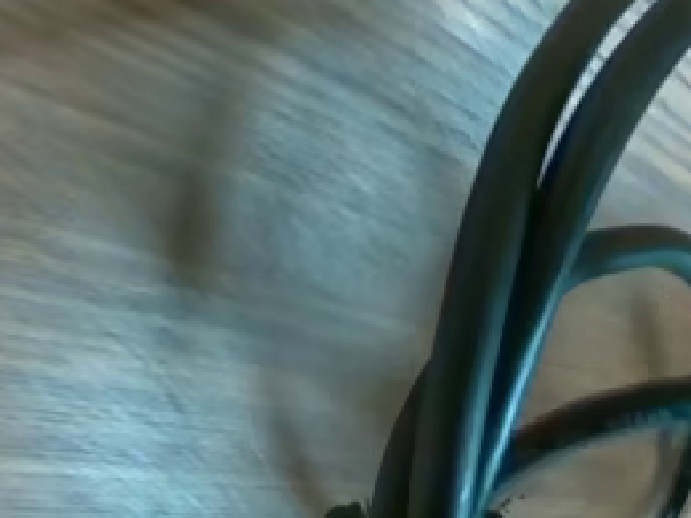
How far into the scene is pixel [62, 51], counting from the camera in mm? 96 millimeters.
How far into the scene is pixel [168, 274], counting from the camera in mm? 118 millimeters.
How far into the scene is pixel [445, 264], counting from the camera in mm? 144 millimeters.
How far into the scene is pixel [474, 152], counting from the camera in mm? 134 millimeters.
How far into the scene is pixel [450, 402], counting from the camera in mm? 84 millimeters.
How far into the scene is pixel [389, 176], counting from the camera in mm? 128 millimeters.
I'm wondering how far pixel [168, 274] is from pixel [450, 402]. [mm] 50 millimeters.
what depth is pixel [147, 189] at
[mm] 110 millimeters.
